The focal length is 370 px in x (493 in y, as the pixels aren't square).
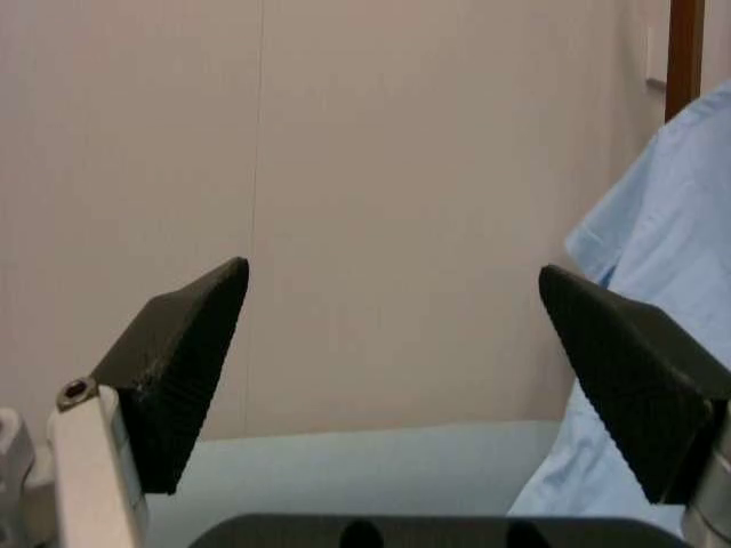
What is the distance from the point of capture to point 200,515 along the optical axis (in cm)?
42.7

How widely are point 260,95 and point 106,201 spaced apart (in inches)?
9.25

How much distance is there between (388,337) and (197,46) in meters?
0.431

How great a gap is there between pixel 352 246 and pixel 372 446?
230mm

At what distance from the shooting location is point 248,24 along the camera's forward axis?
0.532 meters

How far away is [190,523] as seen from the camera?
42.2 cm

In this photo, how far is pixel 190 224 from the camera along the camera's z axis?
524mm

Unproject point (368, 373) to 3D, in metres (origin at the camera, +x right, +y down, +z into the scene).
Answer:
(0.010, 0.119, 0.604)

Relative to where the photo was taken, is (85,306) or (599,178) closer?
(85,306)

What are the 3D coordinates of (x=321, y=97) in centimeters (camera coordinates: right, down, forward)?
(-6.2, -20.4, 56.5)

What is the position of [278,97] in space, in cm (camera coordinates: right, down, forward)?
(-12.3, -19.7, 54.6)

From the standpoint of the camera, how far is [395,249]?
2.009 ft

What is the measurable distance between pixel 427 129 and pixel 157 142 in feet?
1.348

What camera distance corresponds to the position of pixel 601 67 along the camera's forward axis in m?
0.727

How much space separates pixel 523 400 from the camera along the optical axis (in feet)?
2.246

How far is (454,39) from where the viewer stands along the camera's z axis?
630 mm

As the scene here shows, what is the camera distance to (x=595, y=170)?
2.387 feet

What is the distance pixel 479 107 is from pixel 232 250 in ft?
1.483

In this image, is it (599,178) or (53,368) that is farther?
(599,178)

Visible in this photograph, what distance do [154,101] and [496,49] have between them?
0.557 metres
